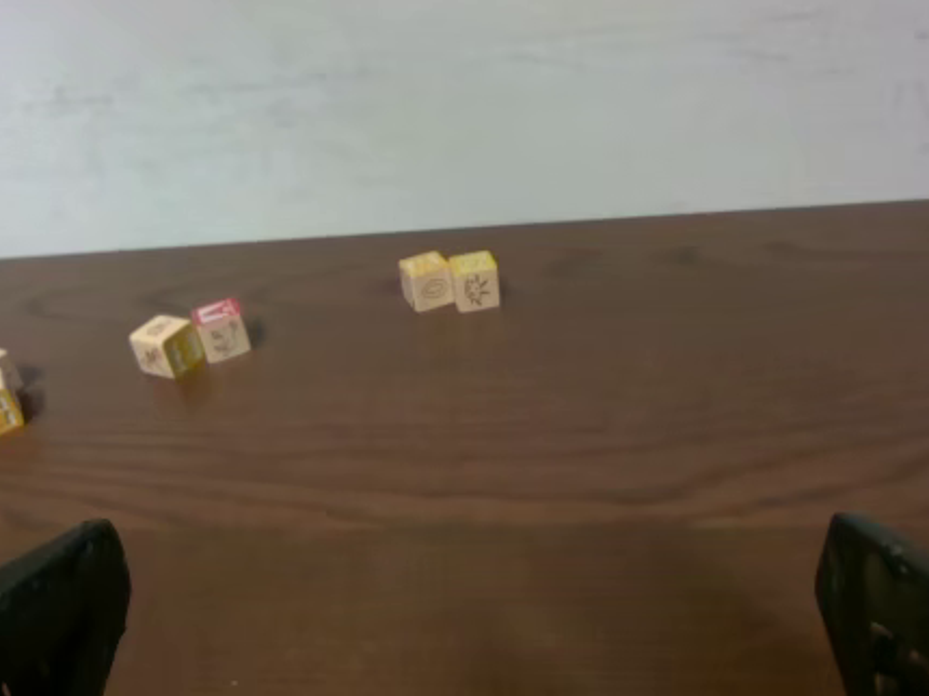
width of the tree cube at [169, 353]: 38 mm
